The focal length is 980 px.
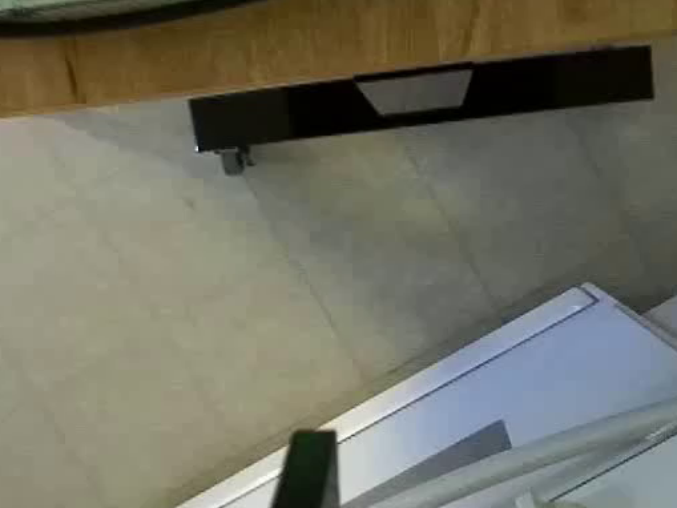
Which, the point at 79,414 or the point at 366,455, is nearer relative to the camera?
the point at 366,455

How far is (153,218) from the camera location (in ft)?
4.85

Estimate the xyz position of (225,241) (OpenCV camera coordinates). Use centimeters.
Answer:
(-16.5, -1.7, 146.9)

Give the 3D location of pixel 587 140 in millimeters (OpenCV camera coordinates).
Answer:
(359, -164, 1400)

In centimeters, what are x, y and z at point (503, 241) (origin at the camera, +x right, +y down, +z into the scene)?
(24.3, -1.8, 142.4)

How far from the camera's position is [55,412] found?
151.9 cm

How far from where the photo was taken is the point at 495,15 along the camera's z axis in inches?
22.02

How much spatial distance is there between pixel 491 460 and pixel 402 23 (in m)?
0.32

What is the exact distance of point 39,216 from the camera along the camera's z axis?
4.912 feet

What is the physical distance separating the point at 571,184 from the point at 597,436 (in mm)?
791

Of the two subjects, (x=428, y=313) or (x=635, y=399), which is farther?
(x=428, y=313)

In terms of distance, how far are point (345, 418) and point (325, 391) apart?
8.1 centimetres

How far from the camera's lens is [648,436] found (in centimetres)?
65.1

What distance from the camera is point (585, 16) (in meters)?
0.55

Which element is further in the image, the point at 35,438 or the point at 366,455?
the point at 35,438

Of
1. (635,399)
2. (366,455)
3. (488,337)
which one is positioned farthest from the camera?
(488,337)

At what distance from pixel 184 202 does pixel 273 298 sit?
0.625 ft

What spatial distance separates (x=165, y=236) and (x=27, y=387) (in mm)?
320

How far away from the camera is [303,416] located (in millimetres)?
1476

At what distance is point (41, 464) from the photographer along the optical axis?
1528mm

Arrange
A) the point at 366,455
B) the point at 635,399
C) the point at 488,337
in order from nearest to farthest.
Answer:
the point at 635,399 → the point at 366,455 → the point at 488,337

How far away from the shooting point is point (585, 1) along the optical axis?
0.55 meters

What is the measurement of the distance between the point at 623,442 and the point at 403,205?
2.661 feet
